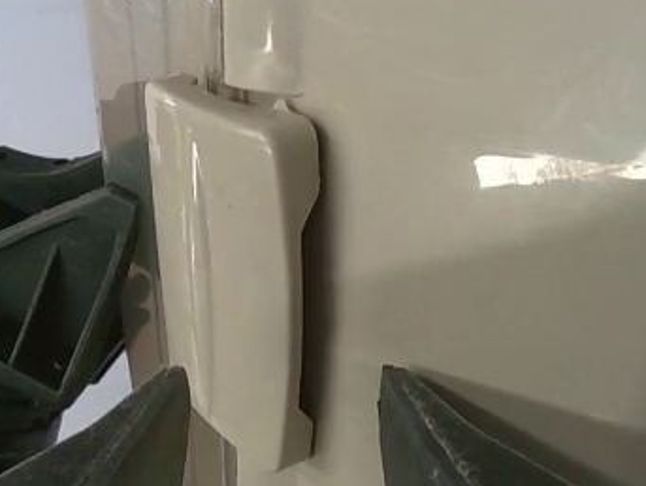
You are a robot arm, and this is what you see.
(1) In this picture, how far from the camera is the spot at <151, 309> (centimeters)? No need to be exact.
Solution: 25 cm
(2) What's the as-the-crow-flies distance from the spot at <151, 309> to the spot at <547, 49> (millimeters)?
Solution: 181 mm
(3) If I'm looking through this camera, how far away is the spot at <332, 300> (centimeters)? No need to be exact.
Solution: 16 cm
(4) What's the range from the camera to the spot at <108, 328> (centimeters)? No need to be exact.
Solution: 26 cm
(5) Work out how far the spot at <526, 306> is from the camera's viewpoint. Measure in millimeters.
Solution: 115 mm
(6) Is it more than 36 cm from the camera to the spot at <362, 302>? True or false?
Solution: false
